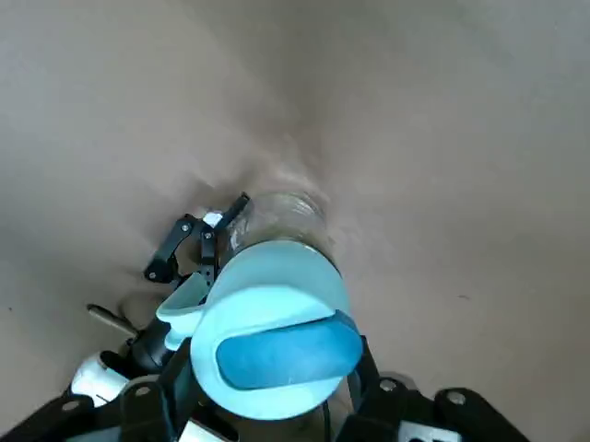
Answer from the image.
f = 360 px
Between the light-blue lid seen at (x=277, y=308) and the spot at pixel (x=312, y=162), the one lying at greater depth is the spot at pixel (x=312, y=162).
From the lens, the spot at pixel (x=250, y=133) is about 301 millimetres away.
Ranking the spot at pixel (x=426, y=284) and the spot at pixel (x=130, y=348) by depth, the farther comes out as the spot at pixel (x=426, y=284).
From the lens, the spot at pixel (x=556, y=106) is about 293 millimetres away.
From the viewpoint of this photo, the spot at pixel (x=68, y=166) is 311 millimetres away.
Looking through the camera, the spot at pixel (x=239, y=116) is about 297 millimetres away.
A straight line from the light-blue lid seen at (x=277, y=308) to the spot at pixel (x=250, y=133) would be 212 millimetres long.
